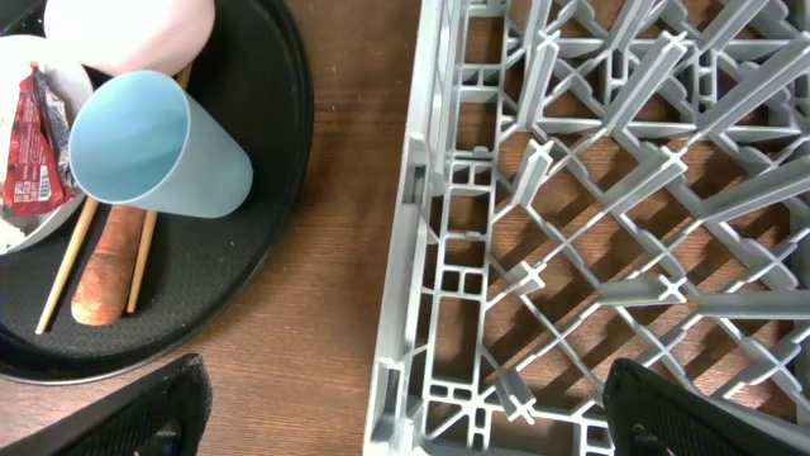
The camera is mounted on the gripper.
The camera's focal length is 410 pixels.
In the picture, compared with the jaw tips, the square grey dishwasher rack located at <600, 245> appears higher.
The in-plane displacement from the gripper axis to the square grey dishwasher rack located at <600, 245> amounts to 5 inches right and 2 inches down.
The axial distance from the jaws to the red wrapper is 9 inches.
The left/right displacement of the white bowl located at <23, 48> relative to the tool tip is 12 inches left.
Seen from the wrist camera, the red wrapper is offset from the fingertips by 11 inches left.
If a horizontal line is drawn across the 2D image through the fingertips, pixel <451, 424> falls below it.
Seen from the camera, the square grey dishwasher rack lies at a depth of 10 inches.
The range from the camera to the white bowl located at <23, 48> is 13 inches.
